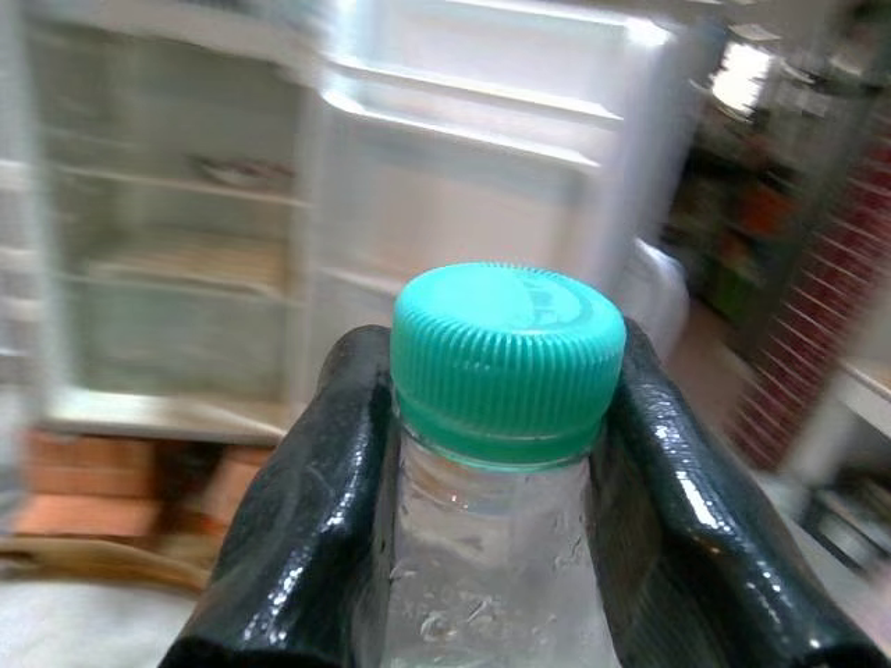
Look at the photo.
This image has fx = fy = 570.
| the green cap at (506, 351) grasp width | 1.1in |
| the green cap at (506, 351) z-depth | 2.5in |
